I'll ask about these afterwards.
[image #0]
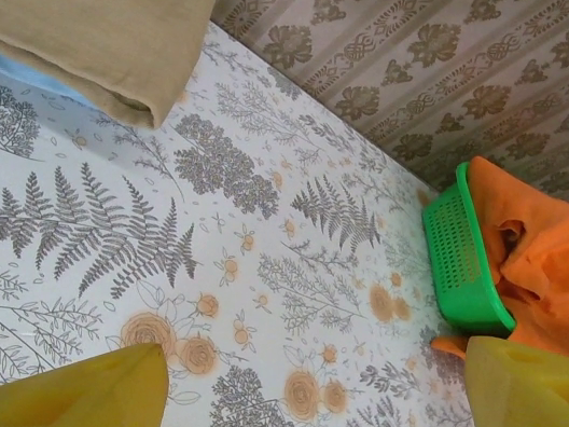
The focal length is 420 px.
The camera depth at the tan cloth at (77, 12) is 11 inches.
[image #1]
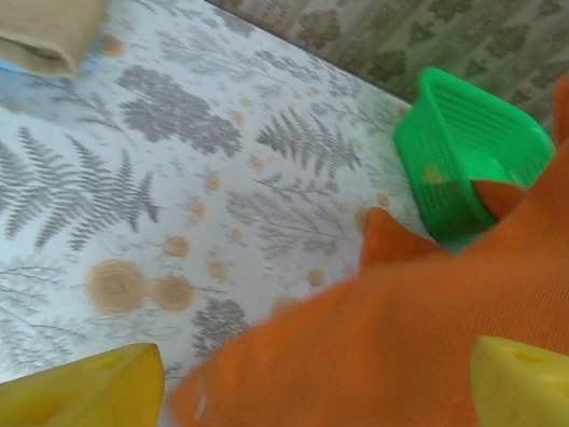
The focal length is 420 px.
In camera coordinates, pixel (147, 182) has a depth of 14 inches.
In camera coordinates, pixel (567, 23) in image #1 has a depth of 25 inches.
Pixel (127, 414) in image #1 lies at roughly 3 inches from the camera.
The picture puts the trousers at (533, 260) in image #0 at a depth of 25 inches.
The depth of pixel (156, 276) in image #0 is 13 inches.
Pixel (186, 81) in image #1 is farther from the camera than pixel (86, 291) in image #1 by 6 inches.
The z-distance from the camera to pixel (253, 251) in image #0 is 16 inches.
